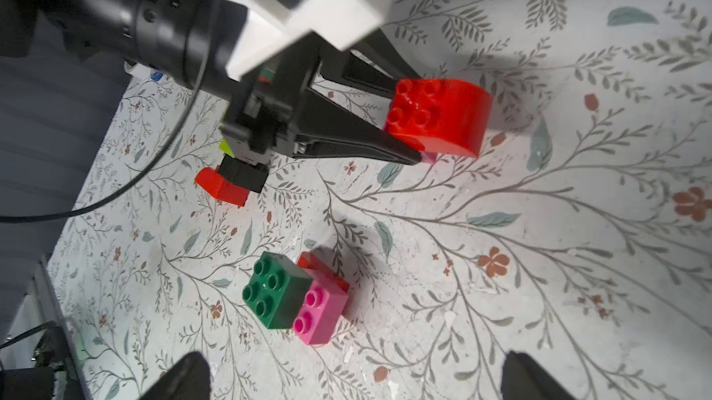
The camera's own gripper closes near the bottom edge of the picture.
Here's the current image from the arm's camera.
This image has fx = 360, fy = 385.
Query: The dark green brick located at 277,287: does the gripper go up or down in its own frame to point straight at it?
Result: down
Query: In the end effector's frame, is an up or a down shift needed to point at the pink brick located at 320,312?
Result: down
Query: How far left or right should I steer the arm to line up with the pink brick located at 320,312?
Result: left 0.025 m
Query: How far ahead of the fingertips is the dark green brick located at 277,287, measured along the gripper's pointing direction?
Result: 0.096 m
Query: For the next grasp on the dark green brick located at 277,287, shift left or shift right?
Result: left
